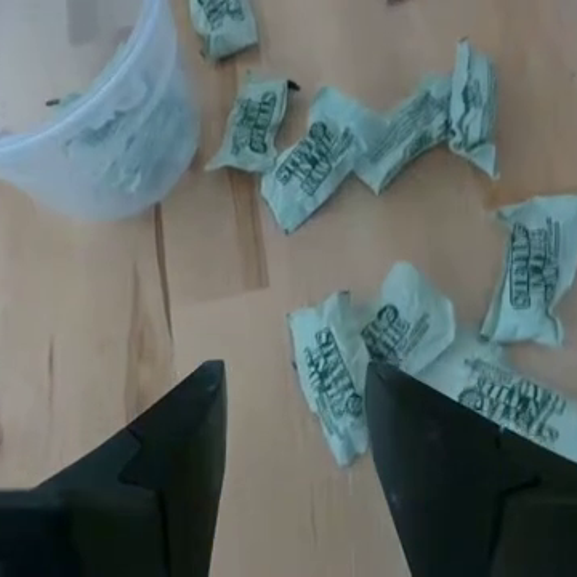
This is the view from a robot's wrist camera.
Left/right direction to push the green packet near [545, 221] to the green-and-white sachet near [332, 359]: left.
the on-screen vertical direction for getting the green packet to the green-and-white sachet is down
